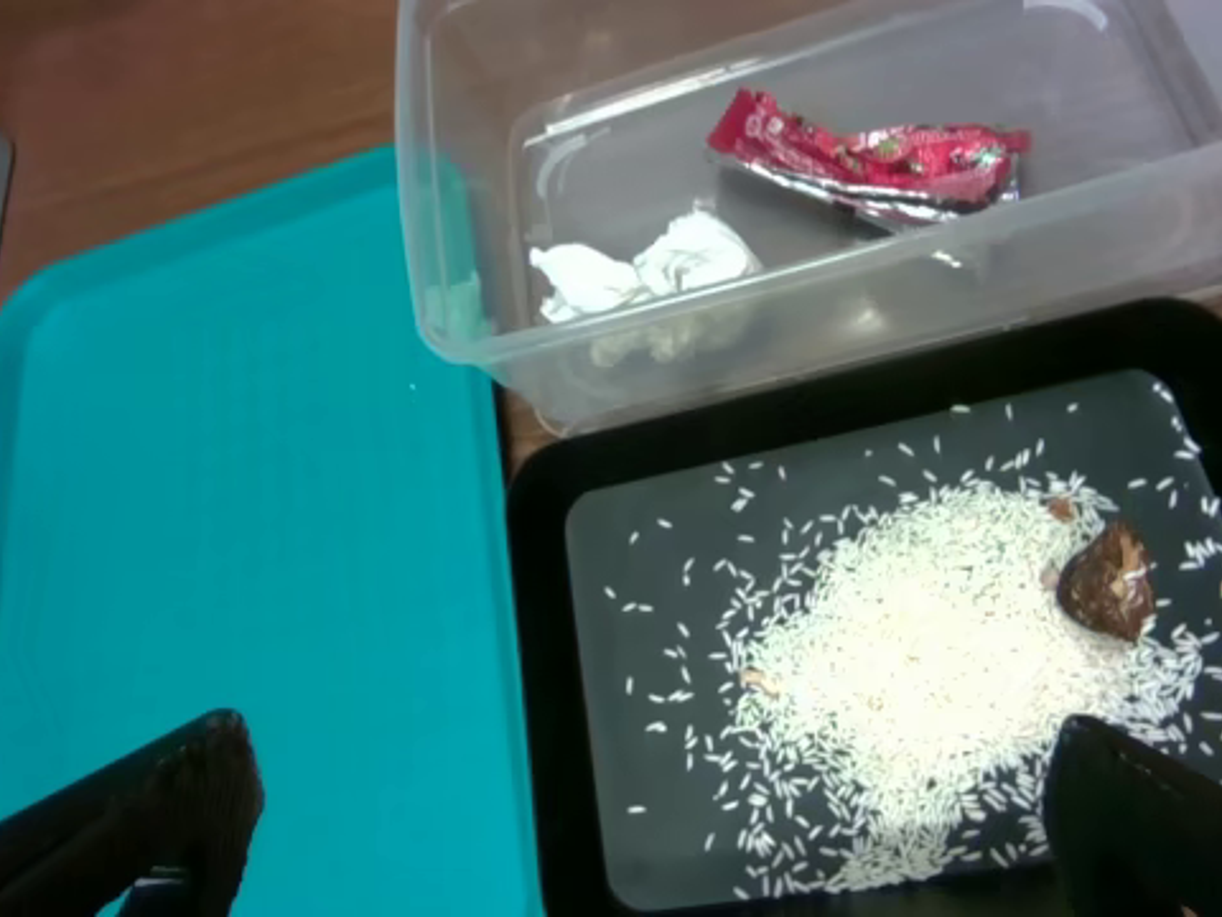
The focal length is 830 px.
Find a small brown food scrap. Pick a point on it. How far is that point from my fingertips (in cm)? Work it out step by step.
Where the fingertips would meet: pixel (645, 759), depth ~ 9.5 cm
Small brown food scrap: pixel (1103, 589), depth ~ 26.9 cm
Forward = object depth - fingertip depth = 26.9 - 9.5 = 17.4 cm
Right of the fingertips ~ 15.0 cm
Down from the fingertips ~ 0.9 cm
Distance = sqrt(forward**2 + right**2 + down**2) = sqrt(17.4**2 + 15.0**2 + 0.9**2) = 23.0 cm
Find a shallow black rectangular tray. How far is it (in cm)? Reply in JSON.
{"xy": [1167, 340], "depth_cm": 29.9}
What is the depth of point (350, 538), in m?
0.383
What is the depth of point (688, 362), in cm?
31.8
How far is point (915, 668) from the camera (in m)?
0.300
